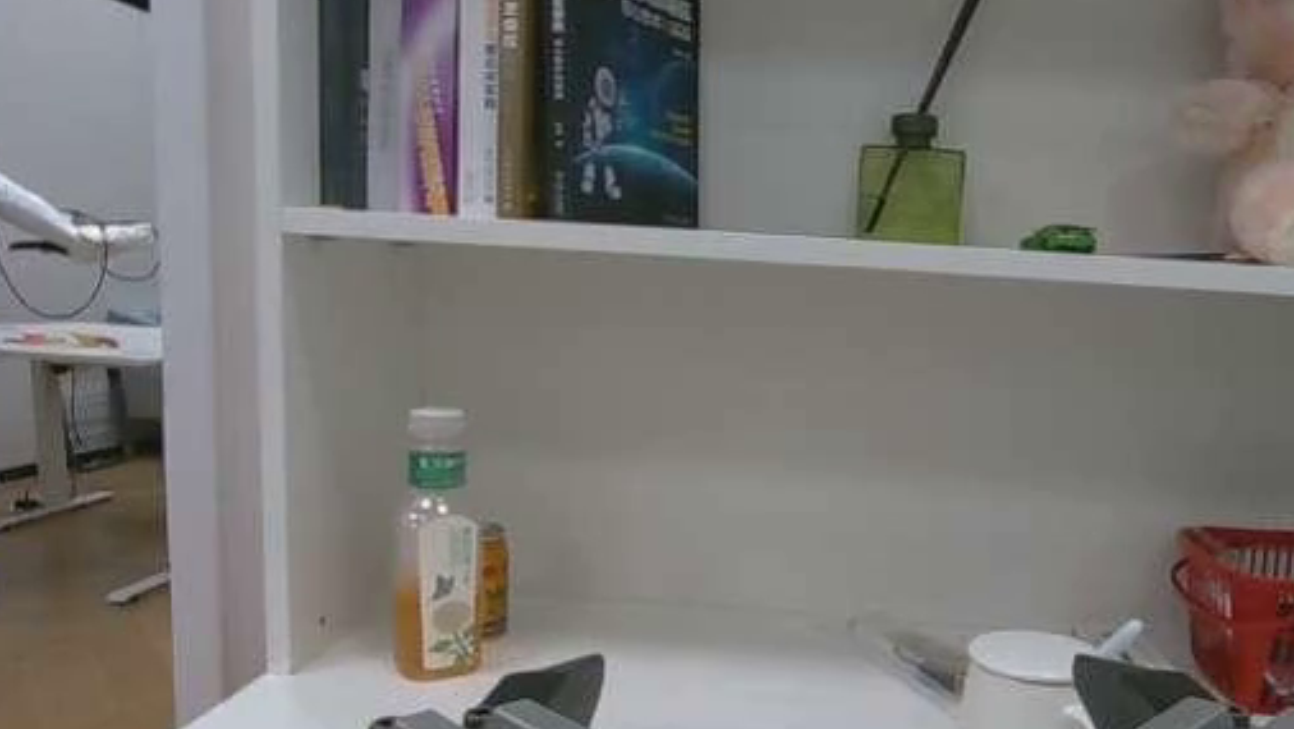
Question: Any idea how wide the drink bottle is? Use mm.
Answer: Looks like 56 millimeters.

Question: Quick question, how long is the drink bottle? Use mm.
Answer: close to 197 millimeters

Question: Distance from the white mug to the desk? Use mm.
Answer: Looks like 213 millimeters.

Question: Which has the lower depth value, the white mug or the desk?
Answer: That would be the white mug.

